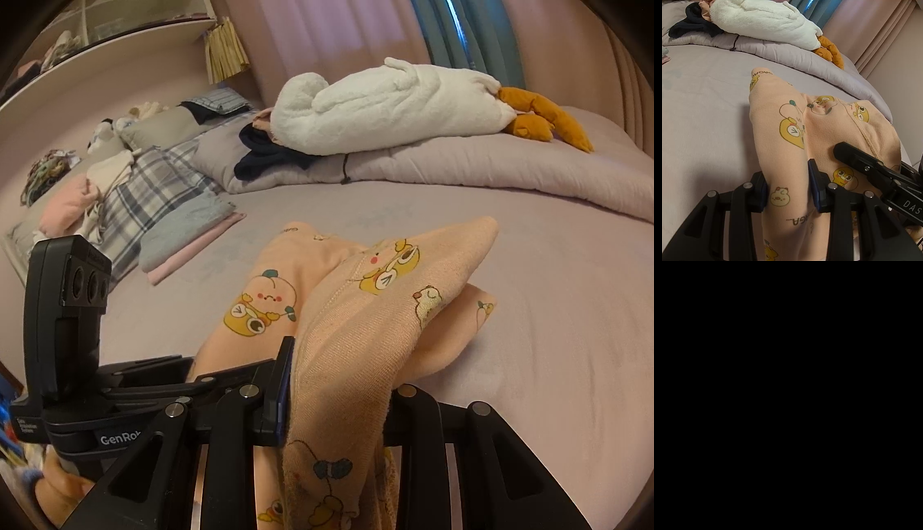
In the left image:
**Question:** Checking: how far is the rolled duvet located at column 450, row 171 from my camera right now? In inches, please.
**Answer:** 13.0 inches.

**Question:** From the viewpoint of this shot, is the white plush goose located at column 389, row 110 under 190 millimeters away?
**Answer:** No.

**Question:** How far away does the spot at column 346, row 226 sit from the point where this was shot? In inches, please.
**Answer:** 13.0 inches.

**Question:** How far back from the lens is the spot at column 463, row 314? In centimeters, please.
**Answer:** 10.4 centimeters.

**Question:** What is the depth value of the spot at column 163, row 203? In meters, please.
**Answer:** 0.525 meters.

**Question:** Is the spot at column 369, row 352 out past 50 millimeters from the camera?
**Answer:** Yes.

